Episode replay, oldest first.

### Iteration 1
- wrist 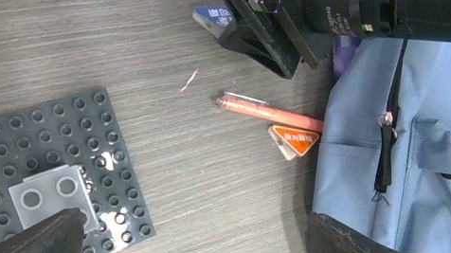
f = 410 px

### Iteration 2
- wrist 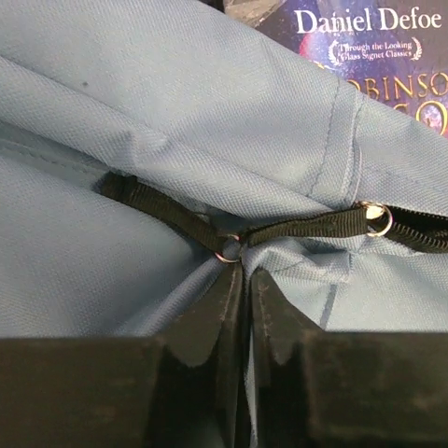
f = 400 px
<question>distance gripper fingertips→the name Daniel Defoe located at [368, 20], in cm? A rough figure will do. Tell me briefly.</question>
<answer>15 centimeters.</answer>
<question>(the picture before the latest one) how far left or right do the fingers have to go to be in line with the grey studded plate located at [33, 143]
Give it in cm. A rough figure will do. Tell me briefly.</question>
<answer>12 centimeters left.</answer>
